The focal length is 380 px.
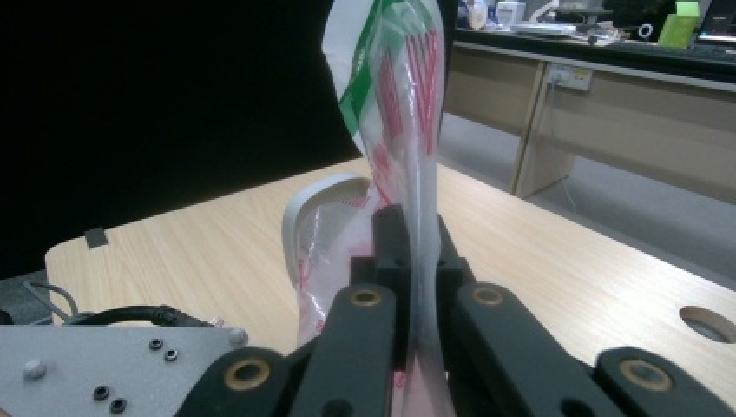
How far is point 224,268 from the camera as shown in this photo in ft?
1.430

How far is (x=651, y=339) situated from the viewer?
36.7cm

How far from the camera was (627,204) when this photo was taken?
81.16 inches

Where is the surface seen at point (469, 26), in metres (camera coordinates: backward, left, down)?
(-1.958, -0.533, -0.945)

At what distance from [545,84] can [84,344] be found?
1.875 meters

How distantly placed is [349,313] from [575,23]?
2.564 metres

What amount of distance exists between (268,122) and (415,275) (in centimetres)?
67.3

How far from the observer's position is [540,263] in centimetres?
46.7

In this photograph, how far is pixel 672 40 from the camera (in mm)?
1625

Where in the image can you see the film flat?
[417,261]

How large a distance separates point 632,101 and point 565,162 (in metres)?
0.647

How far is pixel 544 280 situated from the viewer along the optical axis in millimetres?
439

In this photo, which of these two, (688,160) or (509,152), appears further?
(509,152)

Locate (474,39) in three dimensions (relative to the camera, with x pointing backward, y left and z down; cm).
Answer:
(-181.1, -51.8, -81.5)

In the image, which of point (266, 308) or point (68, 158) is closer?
point (266, 308)

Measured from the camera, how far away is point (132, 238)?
1.571ft

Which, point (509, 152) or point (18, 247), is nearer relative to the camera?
point (18, 247)

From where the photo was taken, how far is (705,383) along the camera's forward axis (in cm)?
32.9
